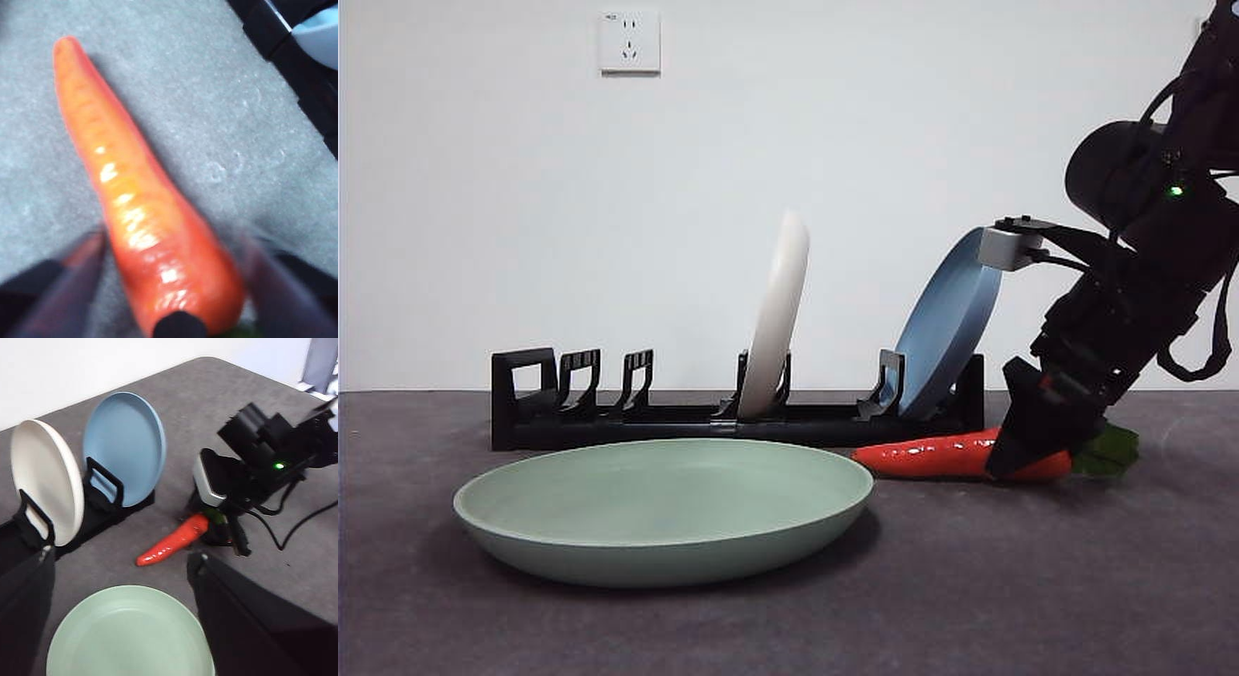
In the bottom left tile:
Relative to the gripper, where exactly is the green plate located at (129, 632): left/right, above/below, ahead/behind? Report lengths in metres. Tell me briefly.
Roughly 0.009 meters right, 0.290 meters down and 0.278 meters forward.
